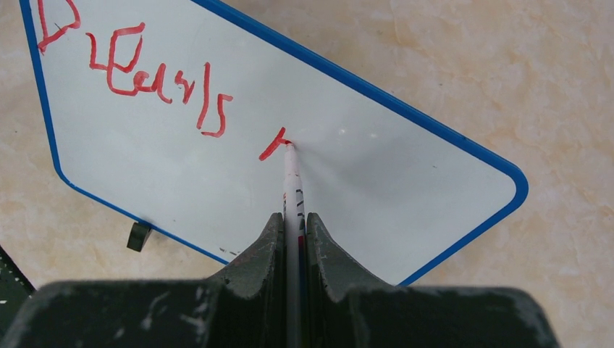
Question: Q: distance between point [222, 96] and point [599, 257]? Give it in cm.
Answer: About 43.5 cm.

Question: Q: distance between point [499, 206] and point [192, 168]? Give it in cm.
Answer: About 20.7 cm.

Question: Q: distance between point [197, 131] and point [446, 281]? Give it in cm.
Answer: About 29.3 cm.

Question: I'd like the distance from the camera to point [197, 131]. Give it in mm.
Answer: Roughly 213 mm from the viewpoint.

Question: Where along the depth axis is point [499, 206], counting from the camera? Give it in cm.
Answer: Roughly 17.4 cm.

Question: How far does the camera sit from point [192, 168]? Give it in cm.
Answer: Somewhere near 23.8 cm.

